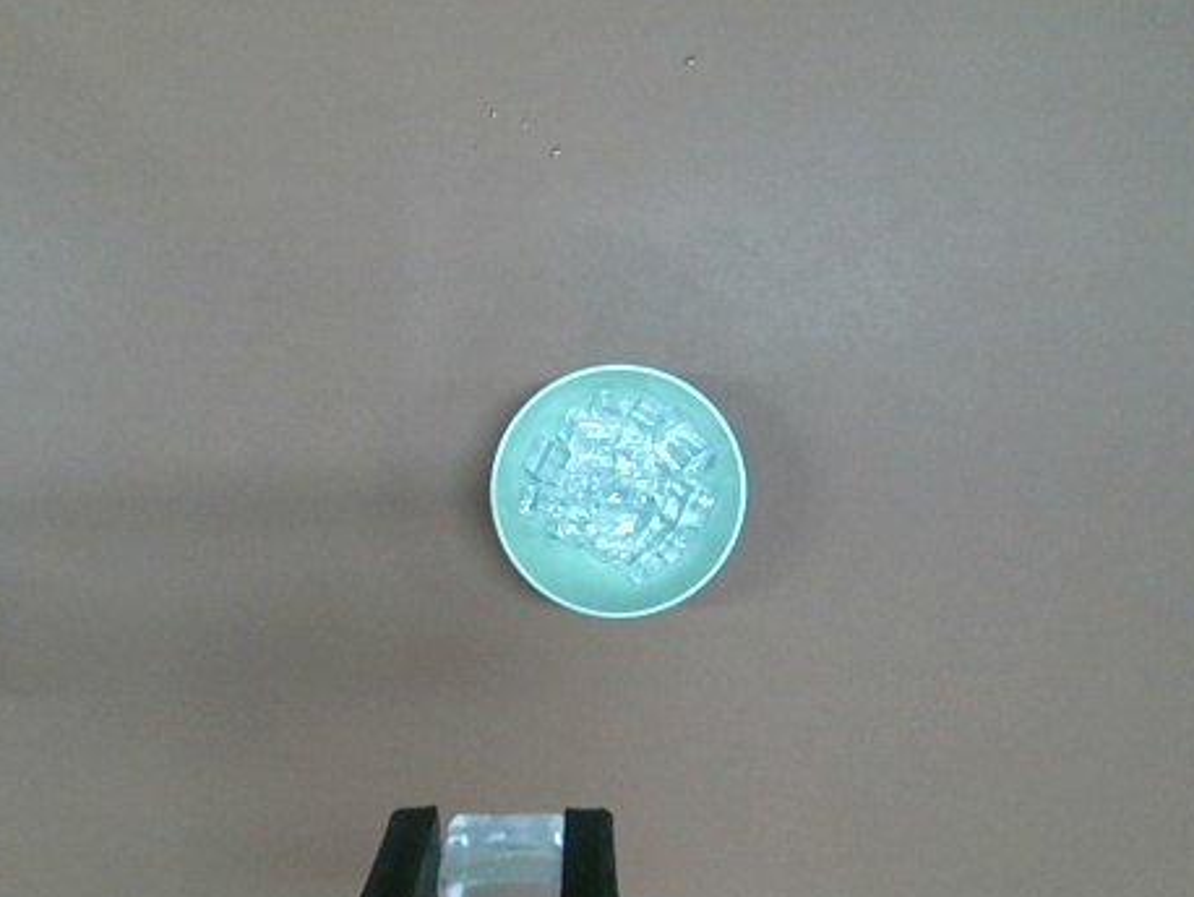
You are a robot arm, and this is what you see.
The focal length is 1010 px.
**Question:** The bowl at [621, 496] width? [metres]
**Answer:** 0.138

**Question:** How far is the bowl at [621, 496] from where the picture was taken? [metres]
**Answer:** 0.561

